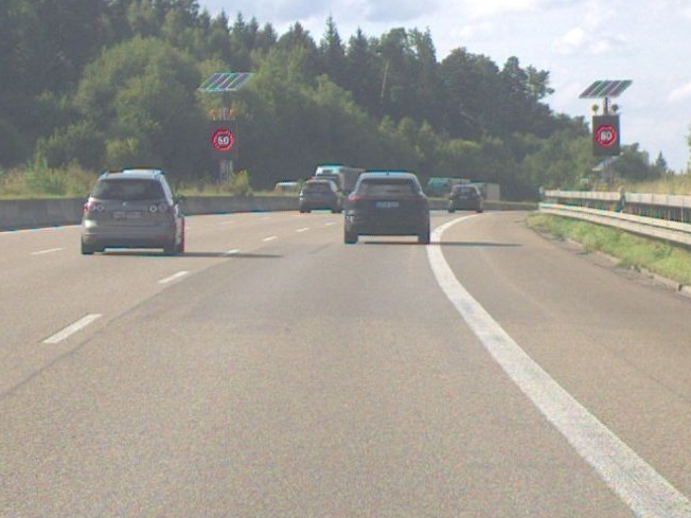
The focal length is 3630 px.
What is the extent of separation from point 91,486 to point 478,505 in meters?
1.89

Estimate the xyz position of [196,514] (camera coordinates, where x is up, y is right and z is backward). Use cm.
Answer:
(-110, -65, -1578)

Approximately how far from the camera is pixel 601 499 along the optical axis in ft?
54.7

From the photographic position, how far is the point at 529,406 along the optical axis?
23.3 metres

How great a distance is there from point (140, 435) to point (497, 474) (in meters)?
2.85

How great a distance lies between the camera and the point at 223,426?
2100 cm

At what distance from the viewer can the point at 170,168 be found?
65.9m

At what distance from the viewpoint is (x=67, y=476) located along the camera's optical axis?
58.0ft

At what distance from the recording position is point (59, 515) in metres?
15.7

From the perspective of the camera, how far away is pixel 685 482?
17629mm

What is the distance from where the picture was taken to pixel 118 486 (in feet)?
55.6

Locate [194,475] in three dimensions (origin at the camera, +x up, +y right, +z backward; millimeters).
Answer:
(-1048, -736, -17733)

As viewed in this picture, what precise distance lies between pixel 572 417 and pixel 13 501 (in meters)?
6.53

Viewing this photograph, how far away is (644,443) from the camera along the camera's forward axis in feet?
65.8

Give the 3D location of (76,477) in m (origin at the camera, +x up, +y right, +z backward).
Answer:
(-1.05, -1.31, -17.66)
